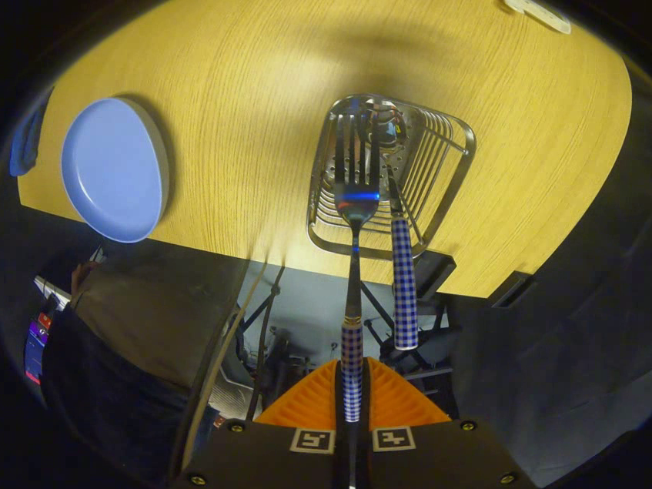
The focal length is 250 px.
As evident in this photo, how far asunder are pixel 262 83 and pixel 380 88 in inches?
3.92

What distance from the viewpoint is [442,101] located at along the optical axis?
168 millimetres

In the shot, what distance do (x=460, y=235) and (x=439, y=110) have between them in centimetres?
16.8

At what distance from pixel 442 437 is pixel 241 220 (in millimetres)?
284

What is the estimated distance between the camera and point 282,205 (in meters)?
0.263

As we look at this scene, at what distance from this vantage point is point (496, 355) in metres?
0.537

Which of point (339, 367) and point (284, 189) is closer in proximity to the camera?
point (339, 367)

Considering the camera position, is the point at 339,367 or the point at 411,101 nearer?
the point at 339,367

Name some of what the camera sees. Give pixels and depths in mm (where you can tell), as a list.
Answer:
- matching spoon (403, 283): 128 mm
- wire cutlery holder (449, 168)
- blue plate (114, 168)
- checked-handled steel fork (353, 206): 148 mm

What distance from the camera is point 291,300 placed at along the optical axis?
4.953 feet

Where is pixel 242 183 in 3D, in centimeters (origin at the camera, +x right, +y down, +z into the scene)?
(-8.7, -7.2, 24.5)

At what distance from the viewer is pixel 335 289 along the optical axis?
1424 millimetres

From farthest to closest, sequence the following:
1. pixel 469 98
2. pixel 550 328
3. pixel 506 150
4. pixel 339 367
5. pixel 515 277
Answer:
pixel 550 328 > pixel 515 277 > pixel 506 150 > pixel 469 98 > pixel 339 367

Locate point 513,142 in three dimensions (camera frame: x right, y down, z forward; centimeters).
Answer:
(17.9, -12.3, 17.9)

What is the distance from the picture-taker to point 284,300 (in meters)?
1.519

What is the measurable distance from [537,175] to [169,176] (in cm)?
41.2

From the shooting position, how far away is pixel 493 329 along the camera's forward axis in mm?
597

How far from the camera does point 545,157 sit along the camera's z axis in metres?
0.179
